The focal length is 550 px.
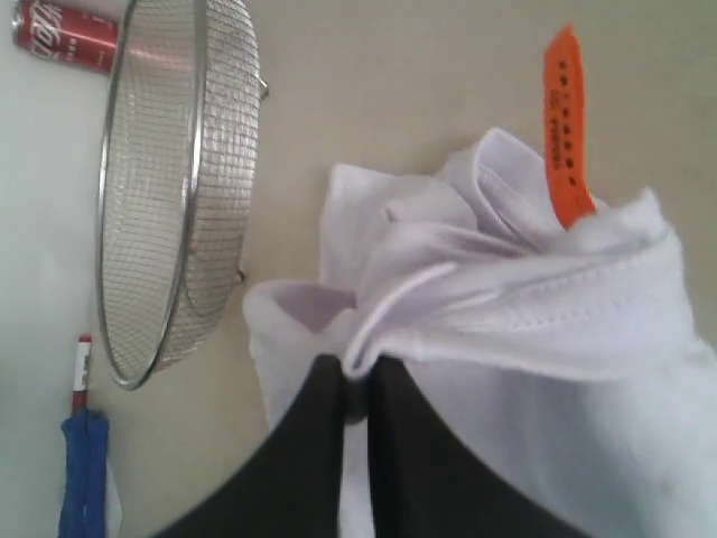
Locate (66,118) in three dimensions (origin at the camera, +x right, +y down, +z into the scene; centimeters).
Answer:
(-38.7, -17.1, 74.4)

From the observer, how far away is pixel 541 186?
0.199 meters

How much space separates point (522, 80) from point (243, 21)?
233 mm

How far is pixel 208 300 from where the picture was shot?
1.244ft

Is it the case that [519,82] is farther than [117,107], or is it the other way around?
[117,107]

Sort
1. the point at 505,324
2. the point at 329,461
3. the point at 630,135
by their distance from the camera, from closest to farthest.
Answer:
the point at 329,461
the point at 505,324
the point at 630,135

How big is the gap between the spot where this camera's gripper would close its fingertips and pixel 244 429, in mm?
285

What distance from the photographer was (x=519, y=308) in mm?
138

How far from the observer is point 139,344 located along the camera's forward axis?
412 mm

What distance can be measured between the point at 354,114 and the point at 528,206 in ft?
0.442

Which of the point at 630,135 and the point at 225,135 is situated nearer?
the point at 630,135

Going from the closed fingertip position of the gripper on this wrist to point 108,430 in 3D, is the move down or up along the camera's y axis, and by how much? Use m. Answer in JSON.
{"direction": "down", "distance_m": 0.181}

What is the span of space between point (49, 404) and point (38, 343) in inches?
3.28

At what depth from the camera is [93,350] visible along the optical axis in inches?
29.05

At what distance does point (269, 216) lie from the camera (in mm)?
371

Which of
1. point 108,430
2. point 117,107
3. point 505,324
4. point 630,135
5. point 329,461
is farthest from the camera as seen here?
point 108,430

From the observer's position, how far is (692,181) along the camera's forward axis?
16.3cm

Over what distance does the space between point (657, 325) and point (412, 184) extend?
0.113 metres

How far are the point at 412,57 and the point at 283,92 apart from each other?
0.126 meters

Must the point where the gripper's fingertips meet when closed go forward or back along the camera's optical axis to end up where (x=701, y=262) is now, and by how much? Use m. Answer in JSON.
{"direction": "forward", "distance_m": 0.040}

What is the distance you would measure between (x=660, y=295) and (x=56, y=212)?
77.0cm

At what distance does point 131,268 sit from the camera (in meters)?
0.472

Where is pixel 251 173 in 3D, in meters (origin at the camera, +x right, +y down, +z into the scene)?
(-0.073, -0.051, 0.384)

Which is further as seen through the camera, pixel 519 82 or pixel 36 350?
pixel 36 350

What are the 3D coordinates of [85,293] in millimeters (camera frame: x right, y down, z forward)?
(-374, 64, 768)

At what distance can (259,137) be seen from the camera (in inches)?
15.38

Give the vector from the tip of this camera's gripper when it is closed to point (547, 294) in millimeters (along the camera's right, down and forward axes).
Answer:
(48, -20, 18)
